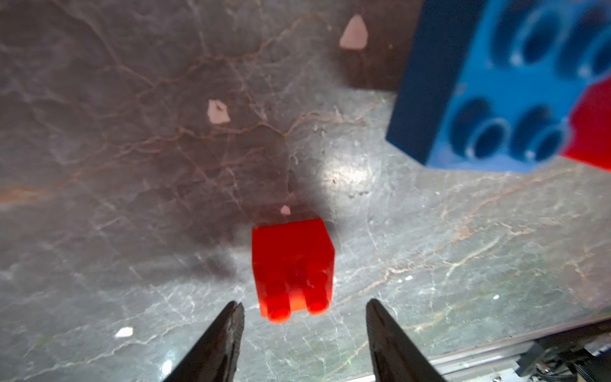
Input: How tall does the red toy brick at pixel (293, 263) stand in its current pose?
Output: about 0.9 in
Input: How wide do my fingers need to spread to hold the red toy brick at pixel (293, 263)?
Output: about 1.2 in
